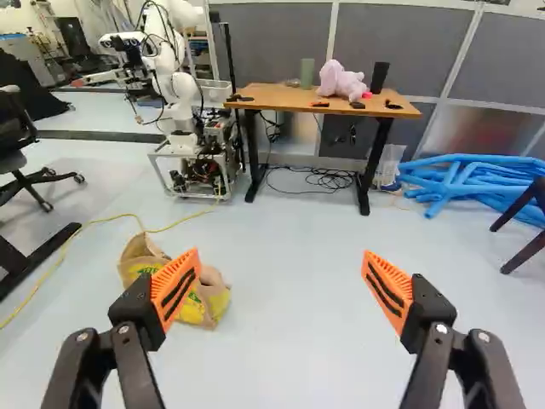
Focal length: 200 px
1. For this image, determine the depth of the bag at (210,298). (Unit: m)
0.78m.
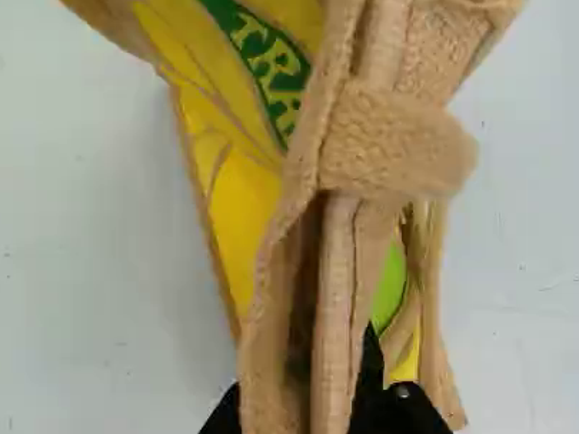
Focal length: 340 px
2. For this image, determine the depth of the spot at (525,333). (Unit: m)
0.39m.
